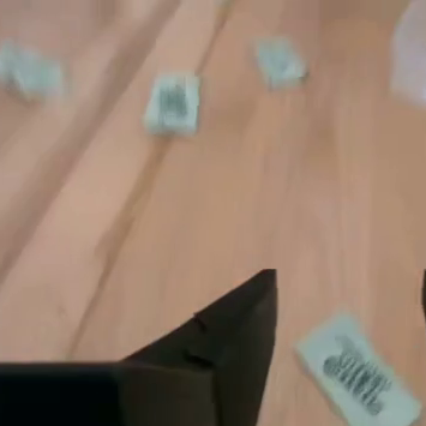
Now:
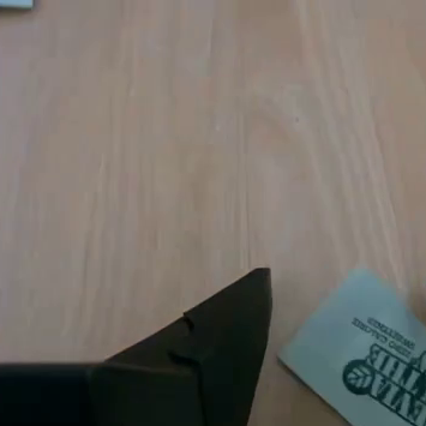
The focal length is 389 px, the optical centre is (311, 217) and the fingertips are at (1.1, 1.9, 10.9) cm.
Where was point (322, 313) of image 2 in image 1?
[318, 330]
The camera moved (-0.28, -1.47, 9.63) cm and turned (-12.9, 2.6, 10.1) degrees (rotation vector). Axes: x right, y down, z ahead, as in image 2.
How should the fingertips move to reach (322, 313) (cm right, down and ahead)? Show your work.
Match in image 1: (318, 330)
Lens distortion: small
Corrected for the turn = (318, 330) rotated by (12.9, -2.6, -10.1) degrees = (312, 238)
Parallax in y = 238 - 313 = -75 px
Pixels from centre = 238 - 217 = 21 px
Depth = (focal length × move down - pixels from centre × move ahead) / parallax = (389 × (-1.47) - 21 × 9.63) / (-75) = (-571.83 - 202.23) / (-75) = -774.06 / (-75) = 10.3 cm
Right of the camera = (x - centre x) × depth / focal length = (322 - 311) × 10.3 / 389 = 0.3 cm
Down from the camera = (y - centre y) × depth / focal length = (313 - 217) × 10.3 / 389 = 2.5 cm
From the fingertips = (right, down, depth) - fingertips = (0.3, 2.5, 10.3) - (1.1, 1.9, 10.9) = (-0.8, 0.6, -0.6) cm
Between the fingers? yes
